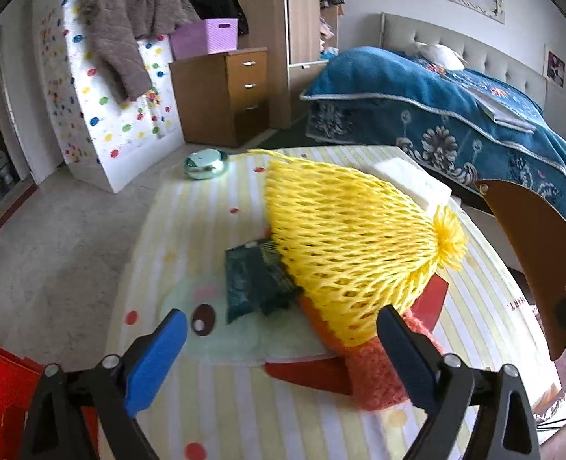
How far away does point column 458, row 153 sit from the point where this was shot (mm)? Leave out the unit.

427

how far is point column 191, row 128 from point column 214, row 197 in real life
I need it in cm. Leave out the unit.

132.0

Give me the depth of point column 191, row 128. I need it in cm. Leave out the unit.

136.3

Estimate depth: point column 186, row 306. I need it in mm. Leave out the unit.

181

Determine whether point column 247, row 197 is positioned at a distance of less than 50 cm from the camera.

yes

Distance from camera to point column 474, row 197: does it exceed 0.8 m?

no

